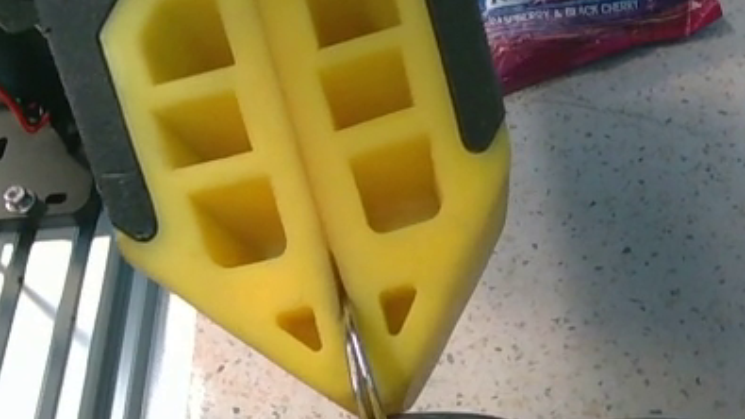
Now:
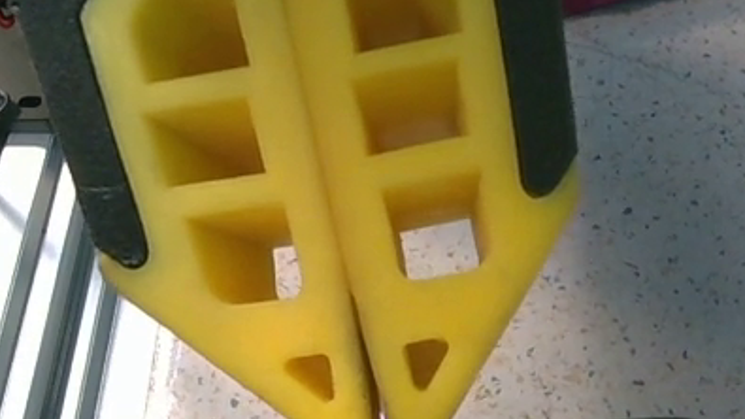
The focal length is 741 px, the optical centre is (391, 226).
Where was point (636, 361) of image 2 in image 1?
[651, 391]
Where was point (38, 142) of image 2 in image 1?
[65, 235]
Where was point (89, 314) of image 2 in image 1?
[121, 392]
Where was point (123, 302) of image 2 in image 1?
[153, 378]
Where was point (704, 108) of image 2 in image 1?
[688, 149]
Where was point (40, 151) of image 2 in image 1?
[67, 244]
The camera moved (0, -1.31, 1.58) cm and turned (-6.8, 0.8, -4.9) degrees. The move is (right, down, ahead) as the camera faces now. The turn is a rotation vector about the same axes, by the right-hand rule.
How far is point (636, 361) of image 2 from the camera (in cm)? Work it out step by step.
Same point in image 1: (651, 391)
Lens distortion: small
With the camera's turn undone = (651, 391) rotated by (6.8, -0.8, 4.9) degrees = (623, 321)
Shift in y = 321 - 361 = -40 px
Pixels from centre = 321 - 226 = 95 px
Depth = (focal length * move down - pixels from centre * move ahead) / shift = (741 * (-1.31) - 95 * 1.58) / (-40) = (-970.71 - 150.1) / (-40) = -1120.81 / (-40) = 28.0 cm
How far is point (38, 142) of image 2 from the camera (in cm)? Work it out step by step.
Same point in image 1: (65, 235)
Lens distortion: small
With the camera's turn undone = (65, 235) rotated by (6.8, -0.8, 4.9) degrees = (54, 118)
Shift in y = 118 - 142 = -24 px
Pixels from centre = 118 - 226 = -108 px
Depth = (focal length * move down - pixels from centre * move ahead) / shift = (741 * (-1.31) - (-108) * 1.58) / (-24) = (-970.71 - (-170.64)) / (-24) = -800.07 / (-24) = 33.3 cm
